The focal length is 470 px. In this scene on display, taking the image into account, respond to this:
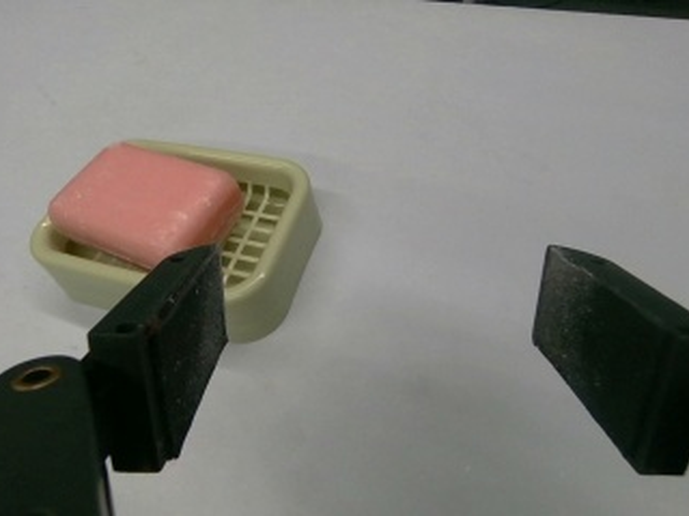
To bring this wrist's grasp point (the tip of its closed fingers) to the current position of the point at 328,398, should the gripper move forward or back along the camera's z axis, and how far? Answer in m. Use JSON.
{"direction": "forward", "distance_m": 0.078}

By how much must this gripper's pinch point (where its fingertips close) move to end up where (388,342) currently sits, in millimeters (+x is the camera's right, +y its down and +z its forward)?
(11, 30, 90)

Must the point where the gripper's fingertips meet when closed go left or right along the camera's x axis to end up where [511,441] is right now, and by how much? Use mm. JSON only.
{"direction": "right", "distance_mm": 54}

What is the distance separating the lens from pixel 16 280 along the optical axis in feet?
0.80

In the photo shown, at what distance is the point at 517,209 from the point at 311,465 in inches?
6.18

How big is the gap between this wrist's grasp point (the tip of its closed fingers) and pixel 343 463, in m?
0.10

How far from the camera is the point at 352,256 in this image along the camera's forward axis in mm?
231

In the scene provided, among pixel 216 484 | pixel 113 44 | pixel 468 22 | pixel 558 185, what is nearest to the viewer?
pixel 216 484

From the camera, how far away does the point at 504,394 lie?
185mm

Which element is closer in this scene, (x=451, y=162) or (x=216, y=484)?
(x=216, y=484)

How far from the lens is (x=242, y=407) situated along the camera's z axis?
0.19 m

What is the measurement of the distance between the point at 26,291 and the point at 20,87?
0.676ft

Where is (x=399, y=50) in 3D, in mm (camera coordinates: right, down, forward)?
(39, -146, 329)

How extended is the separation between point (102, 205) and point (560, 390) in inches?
8.18

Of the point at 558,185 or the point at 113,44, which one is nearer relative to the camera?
the point at 558,185

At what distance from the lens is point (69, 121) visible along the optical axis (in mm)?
320

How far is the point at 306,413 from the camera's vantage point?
0.19 metres

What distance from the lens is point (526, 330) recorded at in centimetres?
20.0

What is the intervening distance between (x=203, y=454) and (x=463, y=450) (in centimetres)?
10.0

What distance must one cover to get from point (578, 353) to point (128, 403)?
0.08m

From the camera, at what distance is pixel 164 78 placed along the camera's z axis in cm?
33.8

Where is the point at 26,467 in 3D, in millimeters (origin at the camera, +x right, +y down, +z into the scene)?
(-34, 23, 50)

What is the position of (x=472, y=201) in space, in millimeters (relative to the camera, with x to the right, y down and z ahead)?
(67, -30, 244)

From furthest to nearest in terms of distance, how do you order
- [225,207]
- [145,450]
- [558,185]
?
[558,185] > [225,207] > [145,450]

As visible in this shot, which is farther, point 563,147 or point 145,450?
point 563,147

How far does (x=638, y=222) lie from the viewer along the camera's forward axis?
8.95 inches

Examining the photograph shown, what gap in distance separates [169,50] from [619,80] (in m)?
0.32
